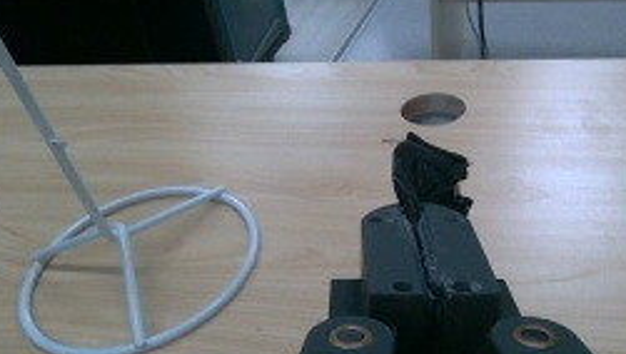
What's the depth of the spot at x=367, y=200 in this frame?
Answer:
34 cm
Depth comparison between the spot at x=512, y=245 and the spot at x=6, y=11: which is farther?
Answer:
the spot at x=6, y=11
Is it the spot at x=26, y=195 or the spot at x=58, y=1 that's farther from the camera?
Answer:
the spot at x=58, y=1
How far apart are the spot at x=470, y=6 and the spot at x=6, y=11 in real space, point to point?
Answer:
113 cm
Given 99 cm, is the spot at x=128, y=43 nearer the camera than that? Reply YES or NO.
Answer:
NO
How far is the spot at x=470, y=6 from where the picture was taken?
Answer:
146 cm
